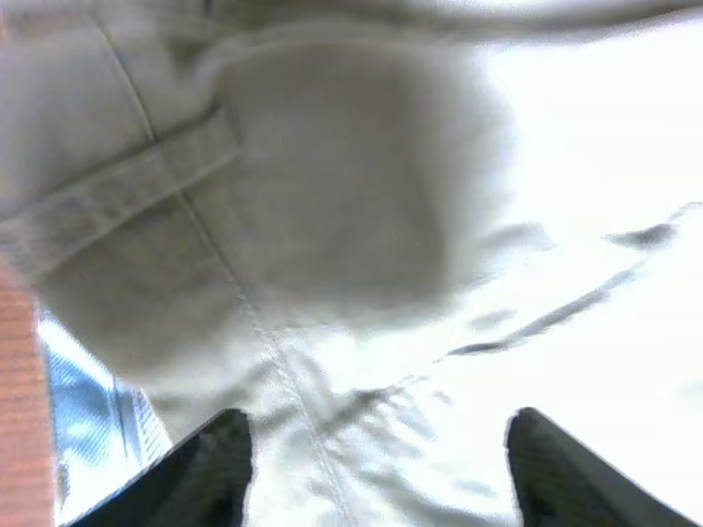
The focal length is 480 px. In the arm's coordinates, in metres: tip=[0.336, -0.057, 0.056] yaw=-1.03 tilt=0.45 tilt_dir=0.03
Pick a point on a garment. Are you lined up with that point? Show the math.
Garment: at (380, 217)
Spot straight below the gripper: (337, 359)
Error right in the picture: about 0.012 m
Error up in the picture: about 0.044 m
Picture right, in the arm's axes = (cos(yaw), sin(yaw)) = (cos(-1.03), sin(-1.03)) = (0.515, -0.857)
Picture up, in the arm's axes = (-sin(yaw), cos(yaw)) = (0.857, 0.515)
Move = error right * picture right + error up * picture up = 0.012 * (0.515, -0.857) + 0.044 * (0.857, 0.515) = (0.044, 0.012) m
New position = tip + move = (0.336, -0.057) + (0.044, 0.012) = (0.380, -0.045) m
Length of the move = sqrt(0.044^2 + 0.012^2) = 0.046 m
Lined up (within 0.02 m)? 0.046 >= 0.02, so no
